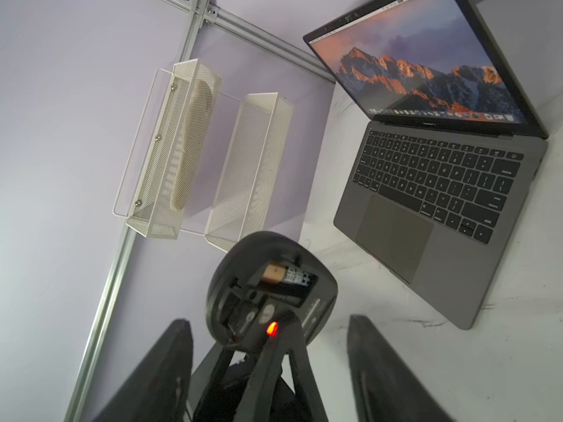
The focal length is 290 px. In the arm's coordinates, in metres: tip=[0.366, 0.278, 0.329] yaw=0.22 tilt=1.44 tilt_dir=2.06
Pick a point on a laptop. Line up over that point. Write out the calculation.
Laptop: pixel (453, 143)
Spot straight below the gripper: right of the picture
Error right in the picture: about -0.021 m
Error up in the picture: about 0.276 m
Picture right, in the arm's axes = (cos(yaw), sin(yaw)) = (cos(0.22), sin(0.22)) = (0.976, 0.218)
Picture up, in the arm's axes = (-sin(yaw), cos(yaw)) = (-0.218, 0.976)
Move = error right * picture right + error up * picture up = -0.021 * (0.976, 0.218) + 0.276 * (-0.218, 0.976) = (-0.081, 0.265) m
Target = tip + move = (0.366, 0.278) + (-0.081, 0.265) = (0.285, 0.543) m
Distance to move = sqrt((-0.081)^2 + 0.265^2) = 0.277 m
Lined up already (within 0.02 m)? 0.277 >= 0.02, so no
